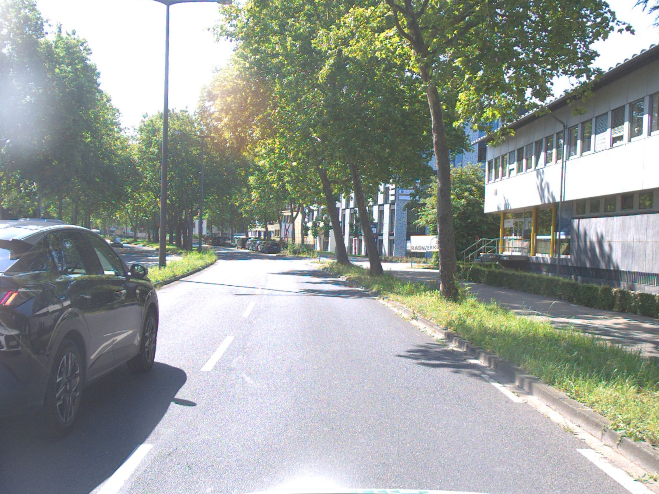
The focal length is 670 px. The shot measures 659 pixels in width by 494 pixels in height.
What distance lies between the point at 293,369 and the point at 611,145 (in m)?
23.9

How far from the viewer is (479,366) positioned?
8908 millimetres

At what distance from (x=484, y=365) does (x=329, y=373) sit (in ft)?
7.33

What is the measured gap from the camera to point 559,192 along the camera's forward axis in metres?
33.3

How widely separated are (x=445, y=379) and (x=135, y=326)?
364 centimetres

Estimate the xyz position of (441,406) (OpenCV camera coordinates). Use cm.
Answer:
(112, 152, 665)

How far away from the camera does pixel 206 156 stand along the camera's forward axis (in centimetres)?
7112

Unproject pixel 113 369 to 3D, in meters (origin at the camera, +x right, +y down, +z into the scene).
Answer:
(-2.06, 1.11, 6.38)

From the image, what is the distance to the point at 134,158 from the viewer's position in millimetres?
72983

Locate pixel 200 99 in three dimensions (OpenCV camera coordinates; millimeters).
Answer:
(-7860, -8589, 40572)

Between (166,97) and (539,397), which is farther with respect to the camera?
(166,97)

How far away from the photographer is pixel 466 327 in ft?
37.3

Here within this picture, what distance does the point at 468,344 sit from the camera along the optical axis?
10.2 m

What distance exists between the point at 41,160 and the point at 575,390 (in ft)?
183

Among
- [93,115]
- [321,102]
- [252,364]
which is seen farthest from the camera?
[93,115]

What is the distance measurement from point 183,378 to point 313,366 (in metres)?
1.84

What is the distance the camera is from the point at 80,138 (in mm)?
46605

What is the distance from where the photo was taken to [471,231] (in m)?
52.8

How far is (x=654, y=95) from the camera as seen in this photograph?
81.4ft

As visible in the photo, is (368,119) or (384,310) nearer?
(384,310)

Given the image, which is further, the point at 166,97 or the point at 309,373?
the point at 166,97

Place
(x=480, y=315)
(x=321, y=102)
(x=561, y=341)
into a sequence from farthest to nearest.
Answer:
1. (x=321, y=102)
2. (x=480, y=315)
3. (x=561, y=341)

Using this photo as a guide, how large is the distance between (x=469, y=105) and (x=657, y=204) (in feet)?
53.3
